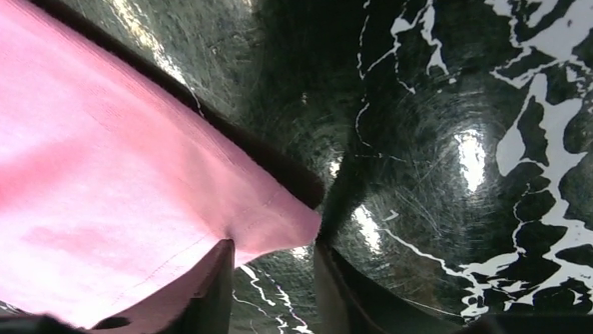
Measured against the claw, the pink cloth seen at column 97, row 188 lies left.
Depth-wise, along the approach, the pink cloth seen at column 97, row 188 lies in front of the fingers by 0.013 meters.
